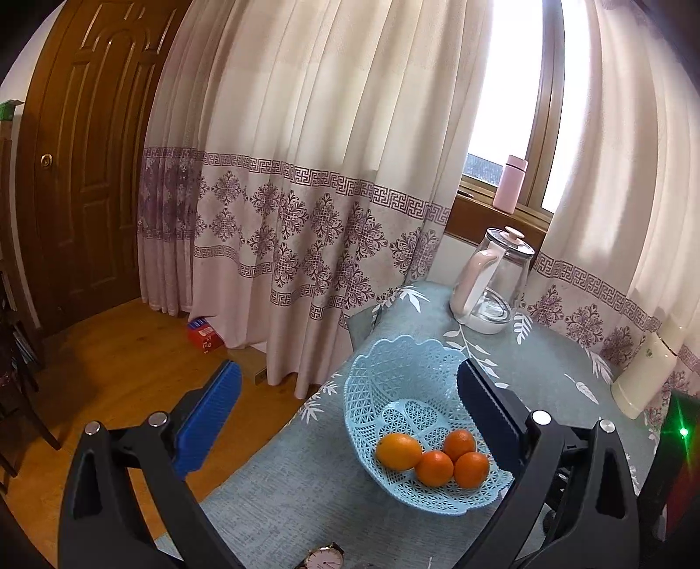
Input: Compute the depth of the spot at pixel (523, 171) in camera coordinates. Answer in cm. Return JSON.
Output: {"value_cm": 55.8}
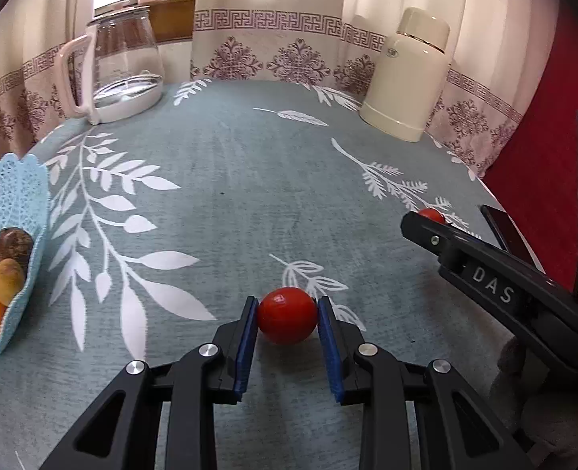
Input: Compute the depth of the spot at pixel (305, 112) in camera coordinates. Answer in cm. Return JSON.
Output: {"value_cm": 35.0}
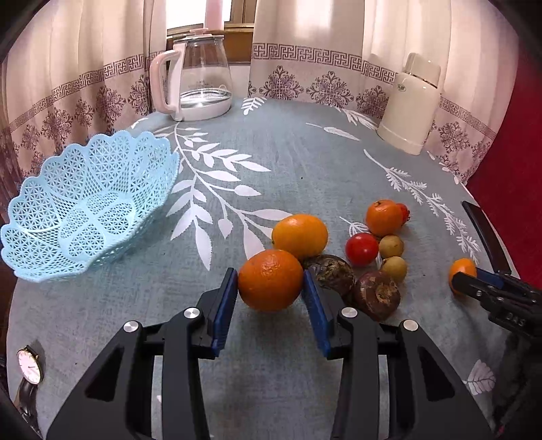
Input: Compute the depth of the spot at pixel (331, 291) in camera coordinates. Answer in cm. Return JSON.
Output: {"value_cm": 9.5}
